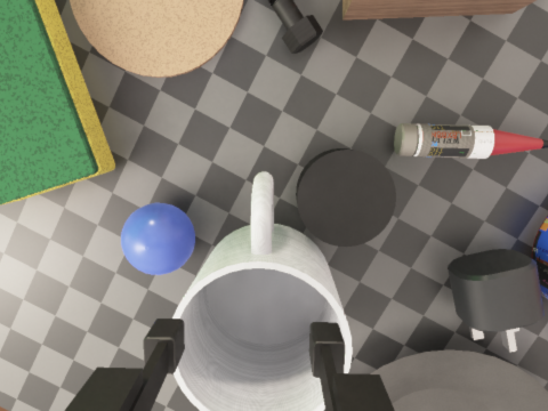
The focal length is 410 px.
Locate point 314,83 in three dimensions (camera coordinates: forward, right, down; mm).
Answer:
(246, 24, -73)

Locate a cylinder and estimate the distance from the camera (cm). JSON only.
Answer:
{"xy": [345, 196], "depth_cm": 23.1}

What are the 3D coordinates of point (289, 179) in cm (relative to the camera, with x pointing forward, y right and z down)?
(25.6, 1.0, -1.6)

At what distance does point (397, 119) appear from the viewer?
249 mm

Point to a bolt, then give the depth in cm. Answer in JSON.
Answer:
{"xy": [296, 25], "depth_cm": 22.3}

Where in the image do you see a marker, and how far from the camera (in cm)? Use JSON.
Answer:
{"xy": [460, 140], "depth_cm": 23.1}

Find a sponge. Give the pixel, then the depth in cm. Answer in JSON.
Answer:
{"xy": [11, 96], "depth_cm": 22.2}

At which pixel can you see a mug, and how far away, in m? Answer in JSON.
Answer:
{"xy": [258, 317], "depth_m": 0.268}

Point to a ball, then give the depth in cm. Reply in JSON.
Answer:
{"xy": [158, 239], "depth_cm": 22.2}

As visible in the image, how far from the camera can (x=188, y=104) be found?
9.85 inches

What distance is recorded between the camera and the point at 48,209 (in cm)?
26.4

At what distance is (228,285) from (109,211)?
0.092 meters

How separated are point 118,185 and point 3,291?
11.1 centimetres

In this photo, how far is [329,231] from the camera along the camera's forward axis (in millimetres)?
235

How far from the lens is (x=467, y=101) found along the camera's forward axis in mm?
246

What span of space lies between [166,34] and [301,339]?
20.6 cm

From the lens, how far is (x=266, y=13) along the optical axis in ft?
0.788

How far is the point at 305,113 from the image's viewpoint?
249 millimetres

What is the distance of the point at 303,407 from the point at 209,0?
22.7cm

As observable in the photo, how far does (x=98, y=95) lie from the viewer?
0.250 meters
